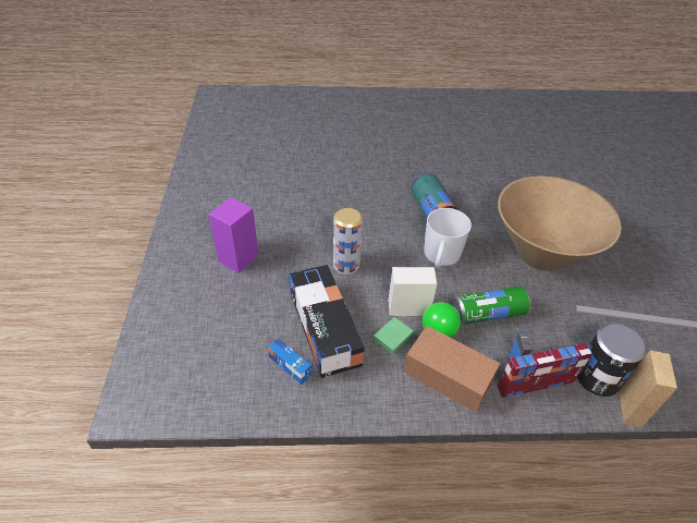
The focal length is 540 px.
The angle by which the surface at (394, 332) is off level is 0 deg.
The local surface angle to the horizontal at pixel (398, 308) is 90 deg.
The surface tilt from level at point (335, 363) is 90 deg.
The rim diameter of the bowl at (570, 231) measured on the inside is 22.3 cm.
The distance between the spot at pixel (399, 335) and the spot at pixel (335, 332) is 12.5 cm.
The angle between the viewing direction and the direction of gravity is 44 deg.
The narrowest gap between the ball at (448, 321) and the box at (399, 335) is 1.8 cm.
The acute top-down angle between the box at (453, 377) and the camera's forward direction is 59 deg.
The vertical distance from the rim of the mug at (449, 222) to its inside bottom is 8.1 cm.
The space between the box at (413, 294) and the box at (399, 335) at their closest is 1.2 cm.
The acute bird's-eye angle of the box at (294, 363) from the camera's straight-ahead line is 50 deg.
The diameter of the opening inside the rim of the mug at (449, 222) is 8.3 cm.
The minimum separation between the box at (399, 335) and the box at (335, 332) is 3.8 cm.
